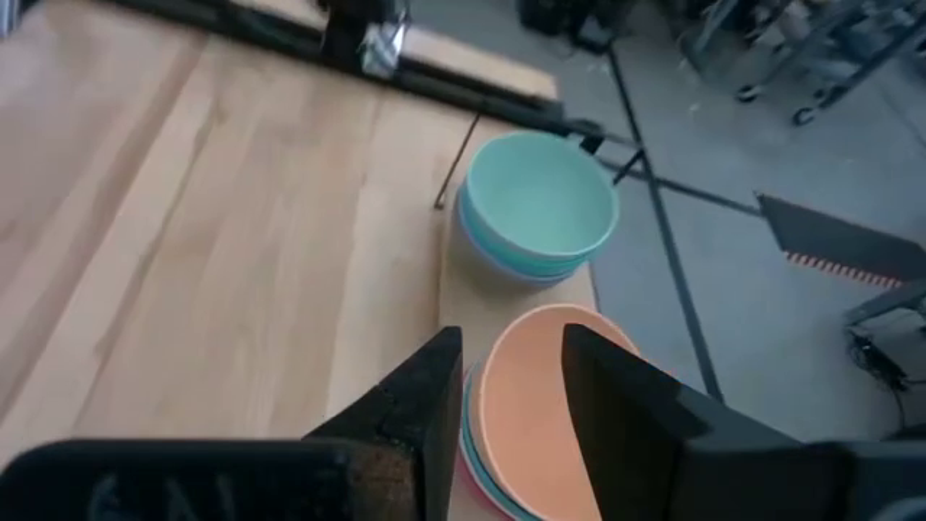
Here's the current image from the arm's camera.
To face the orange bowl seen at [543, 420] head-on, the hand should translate 0.044 m right and 0.165 m down.
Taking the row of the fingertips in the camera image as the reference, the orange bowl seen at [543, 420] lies below it.
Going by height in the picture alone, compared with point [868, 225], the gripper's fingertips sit lower.
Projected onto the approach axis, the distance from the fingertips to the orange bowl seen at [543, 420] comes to 0.177 m.
